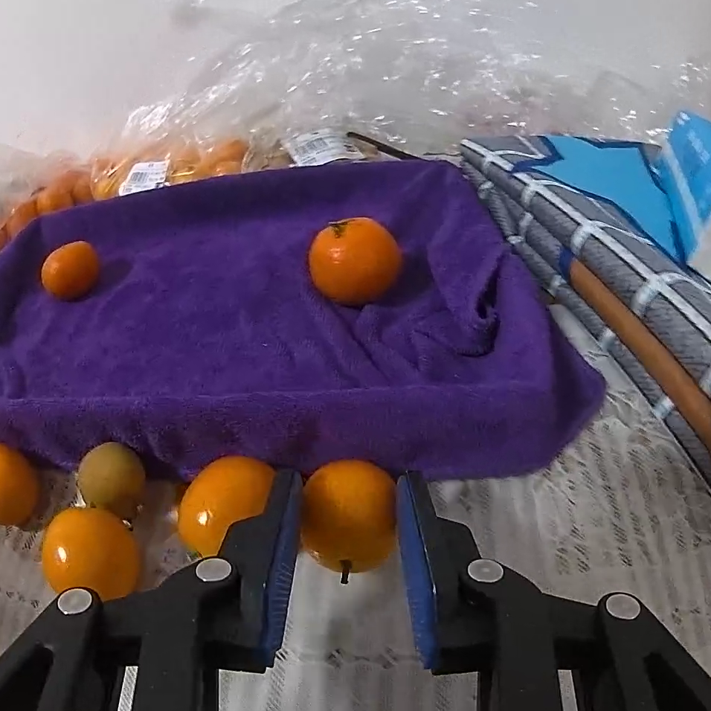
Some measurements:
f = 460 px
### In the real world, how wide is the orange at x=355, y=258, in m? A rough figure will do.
Around 0.04 metres, I'd say.

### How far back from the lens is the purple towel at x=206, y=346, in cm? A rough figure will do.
Depth: 21 centimetres.

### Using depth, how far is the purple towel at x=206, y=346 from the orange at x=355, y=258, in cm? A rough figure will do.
The distance is about 8 centimetres.

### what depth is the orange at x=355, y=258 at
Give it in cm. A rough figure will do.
It's roughly 20 centimetres from the lens.

